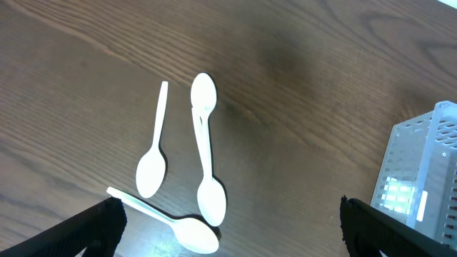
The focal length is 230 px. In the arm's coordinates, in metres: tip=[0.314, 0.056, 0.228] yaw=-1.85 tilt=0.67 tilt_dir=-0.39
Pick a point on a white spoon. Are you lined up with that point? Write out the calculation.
White spoon: at (196, 236)
Spot straight below the gripper: (213, 187)
Error right in the picture: about -0.023 m
Error up in the picture: about -0.065 m
Picture right, in the arm's axes = (cos(yaw), sin(yaw)) = (cos(-1.85), sin(-1.85)) = (-0.276, -0.961)
Picture up, in the arm's axes = (-sin(yaw), cos(yaw)) = (0.961, -0.276)
Move = error right * picture right + error up * picture up = -0.023 * (-0.276, -0.961) + (-0.065) * (0.961, -0.276) = (-0.056, 0.040) m
Goal = tip + move = (0.314, 0.056) + (-0.056, 0.040) = (0.258, 0.096) m
Length of the move = sqrt((-0.056)^2 + 0.040^2) = 0.069 m
Lined up (within 0.02 m)? 0.069 >= 0.02, so no
